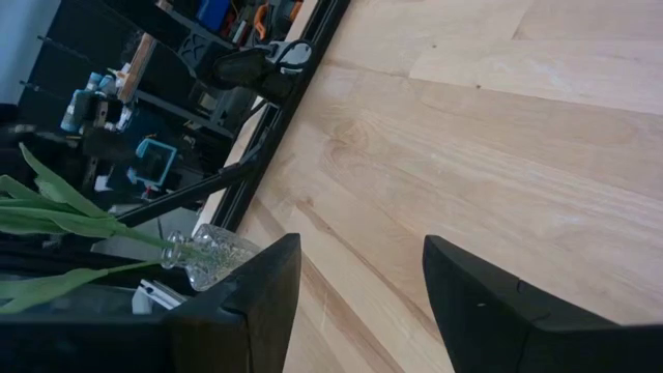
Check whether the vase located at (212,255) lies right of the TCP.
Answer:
Nope
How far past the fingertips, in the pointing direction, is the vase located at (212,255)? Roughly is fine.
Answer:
257 mm
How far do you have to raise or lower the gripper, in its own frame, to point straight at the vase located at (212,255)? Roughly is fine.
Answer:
Down 165 mm
